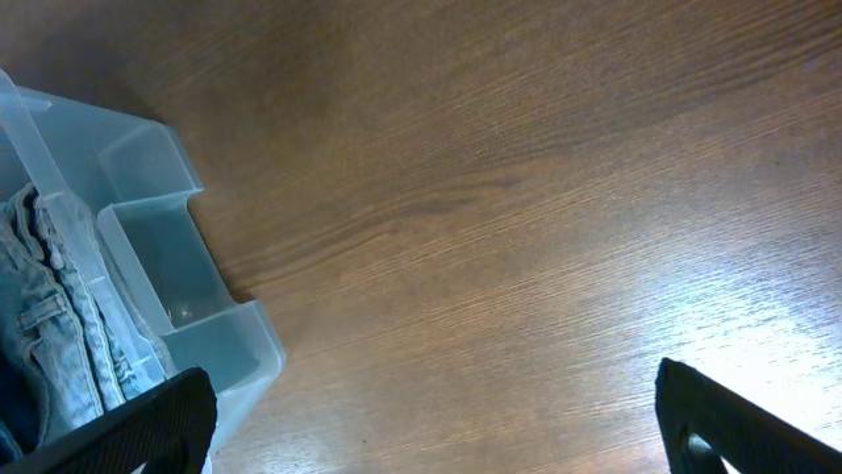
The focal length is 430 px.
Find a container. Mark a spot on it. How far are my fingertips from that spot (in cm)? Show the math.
Where the fingertips would meet: at (416, 392), depth ≈ 9.5 cm
Container: at (98, 153), depth ≈ 36.0 cm
Ahead = object depth - fingertip depth = 36.0 - 9.5 = 26.5 cm
Right of the fingertips ≈ -27.2 cm
Down from the fingertips ≈ -10.5 cm
Straight-line distance = √(ahead² + right² + down²) = √(26.5² + (-27.2)² + (-10.5)²) = 39.4 cm
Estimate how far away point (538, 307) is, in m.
0.322
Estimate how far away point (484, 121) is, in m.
0.309
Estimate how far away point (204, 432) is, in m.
0.089
